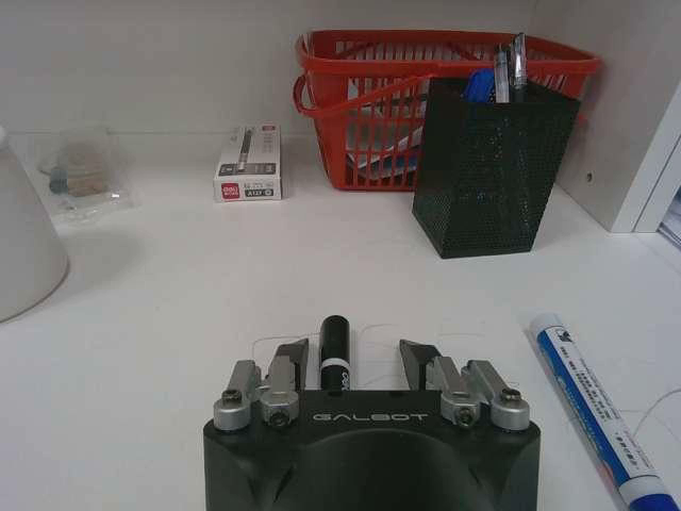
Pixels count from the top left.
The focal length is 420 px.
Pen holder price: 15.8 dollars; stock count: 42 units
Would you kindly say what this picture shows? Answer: The picture shows a robot gripper over a white surface with markers, a small box, a red plastic basket and a black mesh pen holder.
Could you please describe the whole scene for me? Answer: A black gripper labelled GALBOT reaches over a white surface, with a black marker between its fingers and a blue and white marker to the right. Further back are a small white box, a red plastic basket and a black mesh holder with pens in it. A clear plastic bag and part of a white rounded object can be seen on the left.
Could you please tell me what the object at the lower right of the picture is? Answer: It is a blue and white marker pen.
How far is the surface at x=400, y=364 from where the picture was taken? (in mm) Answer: 222
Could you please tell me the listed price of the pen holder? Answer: The listed price of the pen holder is 15.8 dollars.
